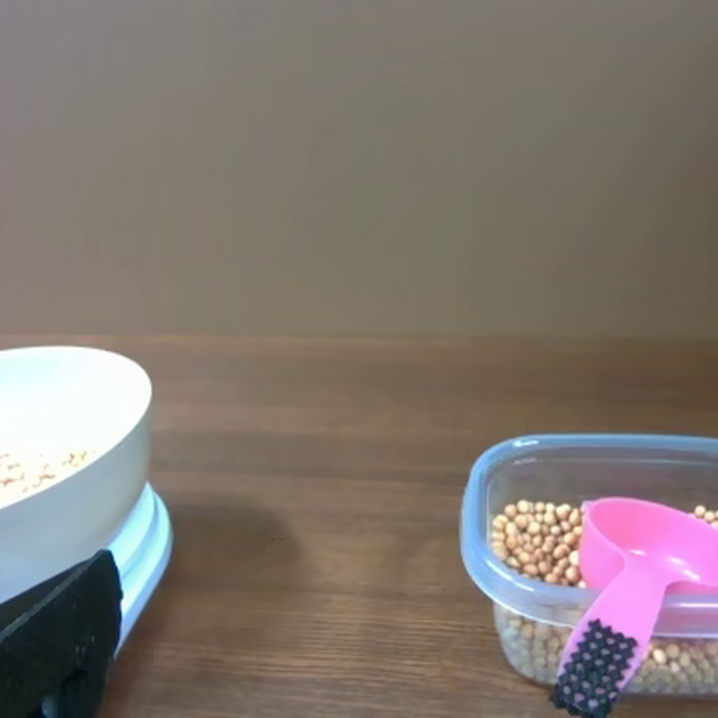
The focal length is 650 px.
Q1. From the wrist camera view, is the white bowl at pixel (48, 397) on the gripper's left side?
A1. yes

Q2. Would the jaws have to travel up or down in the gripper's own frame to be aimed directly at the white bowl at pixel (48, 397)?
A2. down

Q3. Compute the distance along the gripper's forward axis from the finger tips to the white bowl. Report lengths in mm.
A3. 262 mm

